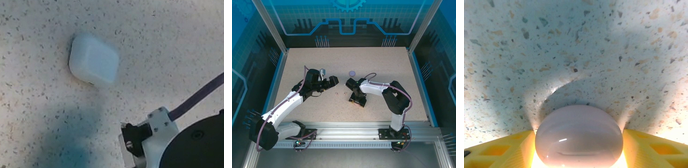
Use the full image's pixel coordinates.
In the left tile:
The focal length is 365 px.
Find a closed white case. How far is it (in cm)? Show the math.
Location: (92, 59)
Edges: (85, 81), (101, 40)
Size in pixels = sqrt((101 - 85)**2 + (81 - 40)**2) = 44 px
Real size ~ 4.3 cm
Distance from the camera = focal length * real size / size in pixels = 365 * 4.3 / 44 = 35.7 cm
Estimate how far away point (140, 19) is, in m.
0.438
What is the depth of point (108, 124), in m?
0.386
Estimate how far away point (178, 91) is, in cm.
49.4
